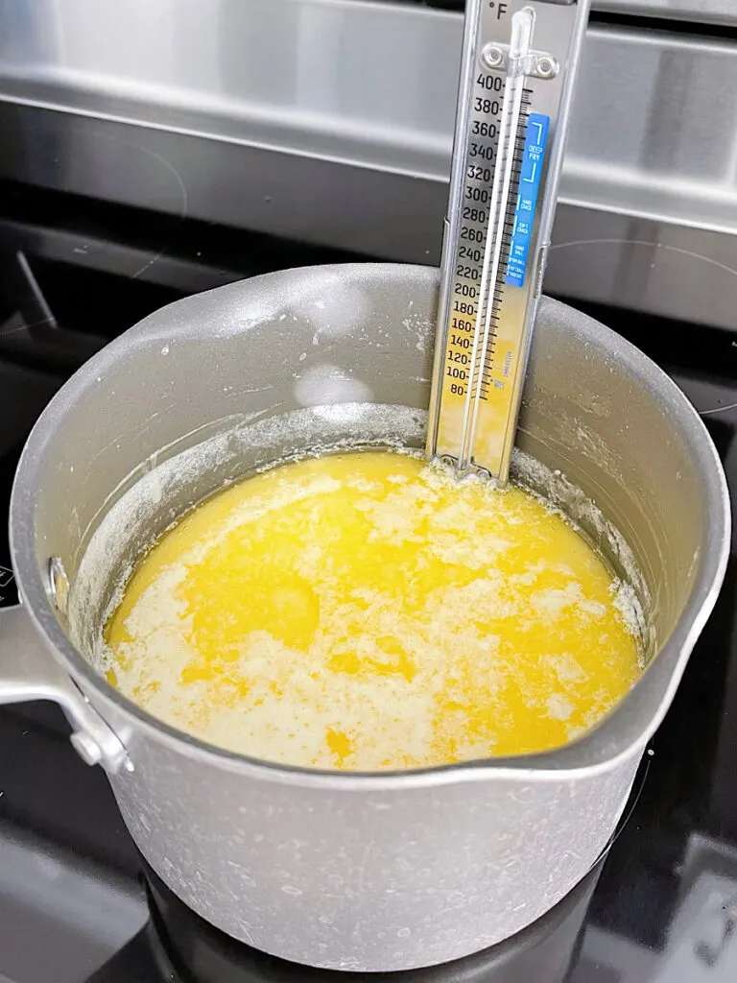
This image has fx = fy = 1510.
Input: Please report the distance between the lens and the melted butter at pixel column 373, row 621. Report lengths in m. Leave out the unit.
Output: 0.526
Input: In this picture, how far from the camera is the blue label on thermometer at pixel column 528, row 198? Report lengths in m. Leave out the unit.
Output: 0.487
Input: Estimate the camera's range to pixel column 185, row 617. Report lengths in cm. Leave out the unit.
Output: 53.1
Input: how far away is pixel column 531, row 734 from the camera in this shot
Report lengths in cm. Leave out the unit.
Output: 49.3
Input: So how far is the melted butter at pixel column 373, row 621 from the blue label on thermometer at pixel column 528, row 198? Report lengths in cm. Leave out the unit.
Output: 15.3
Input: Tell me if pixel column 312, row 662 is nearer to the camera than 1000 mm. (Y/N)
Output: Y
